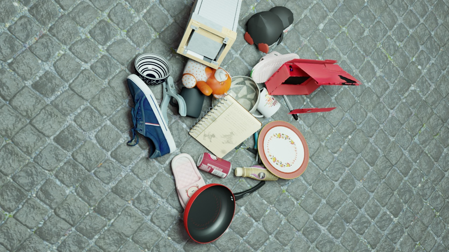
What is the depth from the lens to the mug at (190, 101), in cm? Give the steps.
Opposite edges: (170, 98), (197, 118)
Physical size parallel to the image plane ≈ 11.5 cm
Size in the image = sqrt((197 - 170)^2 + (118 - 98)^2) = 34 px
Focal length ≈ 320 px
Depth = focal length * physical size / size in the image = 320 * 11.5 / 34 = 108.2 cm
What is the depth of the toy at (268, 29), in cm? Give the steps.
Opposite edges: (286, 7), (258, 49)
Physical size parallel to the image plane ≈ 18.7 cm
Size in the image = sqrt((286 - 258)^2 + (49 - 7)^2) = 50 px
Depth = focal length * physical size / size in the image = 320 * 18.7 / 50 = 119.7 cm
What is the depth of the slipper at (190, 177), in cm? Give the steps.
Opposite edges: (181, 153), (184, 208)
Physical size parallel to the image plane ≈ 19.5 cm
Size in the image = sqrt((184 - 181)^2 + (208 - 153)^2) = 55 px
Depth = focal length * physical size / size in the image = 320 * 19.5 / 55 = 113.5 cm
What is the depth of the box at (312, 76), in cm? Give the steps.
Opposite edges: (265, 84), (359, 81)
Physical size parallel to the image plane ≈ 32.5 cm
Size in the image = sqrt((359 - 265)^2 + (84 - 81)^2) = 94 px
Depth = focal length * physical size / size in the image = 320 * 32.5 / 94 = 110.6 cm
